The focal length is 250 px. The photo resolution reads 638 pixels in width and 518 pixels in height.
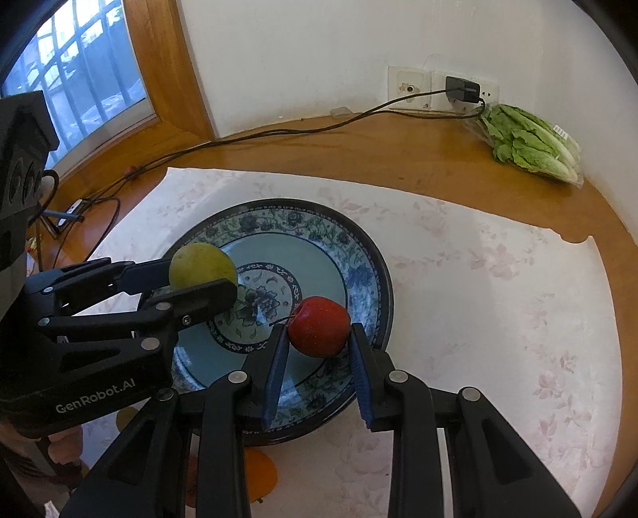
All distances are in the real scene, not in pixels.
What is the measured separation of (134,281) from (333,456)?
0.15 meters

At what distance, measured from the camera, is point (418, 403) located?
6.1cm

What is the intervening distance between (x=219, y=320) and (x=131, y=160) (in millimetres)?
465

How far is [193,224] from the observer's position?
0.23m

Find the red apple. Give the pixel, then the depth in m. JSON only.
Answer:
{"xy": [319, 326], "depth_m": 0.108}

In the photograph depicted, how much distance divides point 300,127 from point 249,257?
29.3cm

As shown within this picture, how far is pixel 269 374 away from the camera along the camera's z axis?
80mm

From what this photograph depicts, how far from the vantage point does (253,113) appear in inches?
14.59

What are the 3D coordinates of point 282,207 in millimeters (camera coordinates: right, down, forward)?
(-30, -49, 192)

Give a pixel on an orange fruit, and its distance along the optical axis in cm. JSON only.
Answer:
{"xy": [261, 470], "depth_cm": 7.8}

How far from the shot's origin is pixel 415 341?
13.3 centimetres

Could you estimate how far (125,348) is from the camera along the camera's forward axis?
60mm

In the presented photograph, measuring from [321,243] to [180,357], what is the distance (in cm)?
12.7

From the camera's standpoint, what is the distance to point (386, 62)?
1.011 ft

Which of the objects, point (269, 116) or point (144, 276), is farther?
point (269, 116)

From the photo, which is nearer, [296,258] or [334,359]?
[334,359]

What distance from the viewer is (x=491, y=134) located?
26.5 centimetres

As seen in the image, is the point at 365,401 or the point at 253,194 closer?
the point at 365,401

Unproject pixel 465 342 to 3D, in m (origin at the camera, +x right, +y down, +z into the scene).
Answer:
(0.089, 0.046, 0.126)
